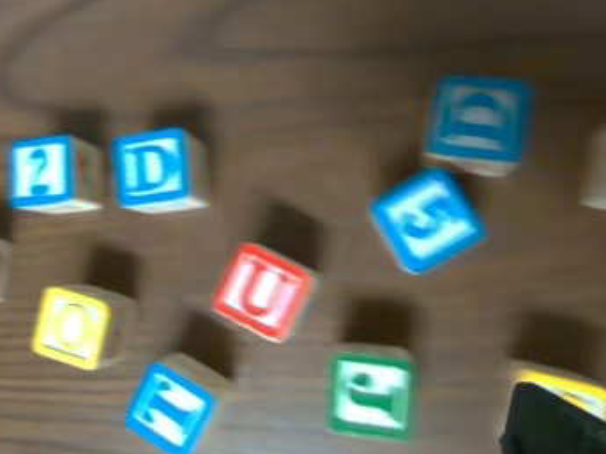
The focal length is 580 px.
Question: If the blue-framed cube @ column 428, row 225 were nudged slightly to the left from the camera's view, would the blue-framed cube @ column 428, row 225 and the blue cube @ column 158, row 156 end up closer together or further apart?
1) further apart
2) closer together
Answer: 2)

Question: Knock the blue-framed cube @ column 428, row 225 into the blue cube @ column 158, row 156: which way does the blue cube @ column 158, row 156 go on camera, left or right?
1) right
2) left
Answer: 2)

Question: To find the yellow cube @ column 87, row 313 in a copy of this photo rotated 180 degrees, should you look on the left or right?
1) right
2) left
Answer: 1)

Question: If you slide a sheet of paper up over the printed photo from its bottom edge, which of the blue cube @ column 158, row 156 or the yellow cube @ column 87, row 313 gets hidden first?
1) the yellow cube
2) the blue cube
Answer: 1)

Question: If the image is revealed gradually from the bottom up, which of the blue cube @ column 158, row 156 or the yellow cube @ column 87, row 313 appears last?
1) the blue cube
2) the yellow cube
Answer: 1)

